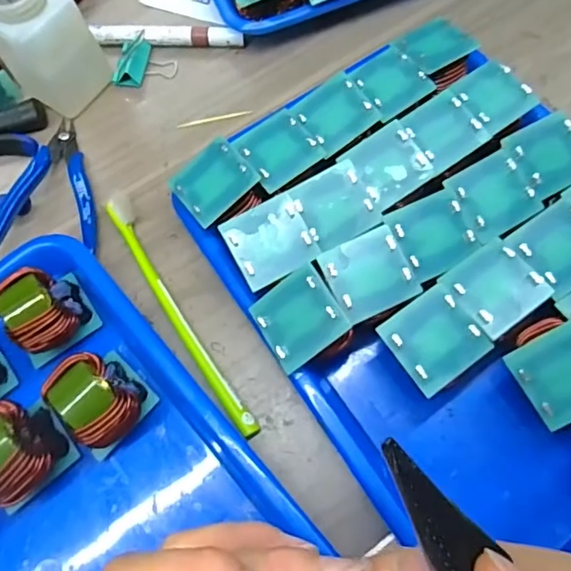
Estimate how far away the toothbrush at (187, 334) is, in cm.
33.7
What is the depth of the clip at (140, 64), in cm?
42.2
